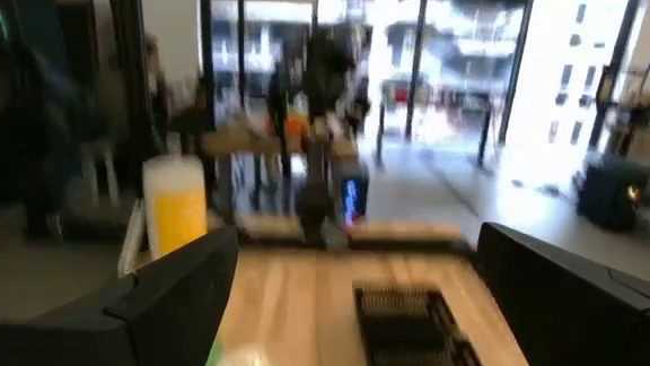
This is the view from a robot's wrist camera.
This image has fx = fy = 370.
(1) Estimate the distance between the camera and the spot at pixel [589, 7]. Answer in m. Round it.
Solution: 4.1
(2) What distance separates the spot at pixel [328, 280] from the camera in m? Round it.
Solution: 0.7
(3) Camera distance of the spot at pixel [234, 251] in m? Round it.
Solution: 0.1
